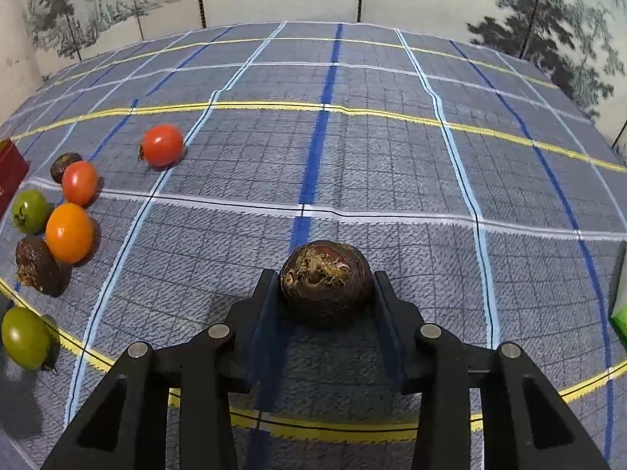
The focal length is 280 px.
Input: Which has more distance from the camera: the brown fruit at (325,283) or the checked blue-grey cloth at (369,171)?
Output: the checked blue-grey cloth
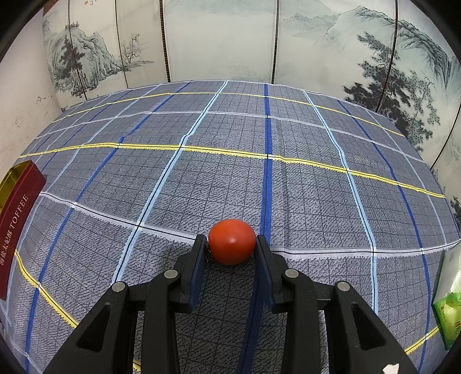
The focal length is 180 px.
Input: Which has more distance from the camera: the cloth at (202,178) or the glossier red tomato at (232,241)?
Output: the cloth
